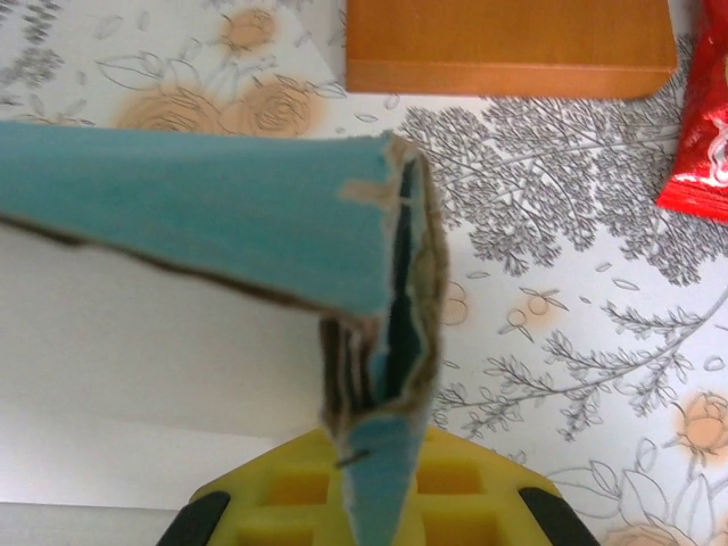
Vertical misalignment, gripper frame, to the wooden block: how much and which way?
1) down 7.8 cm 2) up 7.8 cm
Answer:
2
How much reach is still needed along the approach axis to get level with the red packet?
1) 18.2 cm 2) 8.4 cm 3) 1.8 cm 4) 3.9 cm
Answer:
2
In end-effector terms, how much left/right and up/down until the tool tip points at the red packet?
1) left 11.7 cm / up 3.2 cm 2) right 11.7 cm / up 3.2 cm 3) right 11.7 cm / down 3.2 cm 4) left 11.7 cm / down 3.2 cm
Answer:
2
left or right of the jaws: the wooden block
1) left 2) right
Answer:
2
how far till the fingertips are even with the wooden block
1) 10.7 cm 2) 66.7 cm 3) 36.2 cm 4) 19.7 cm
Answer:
1
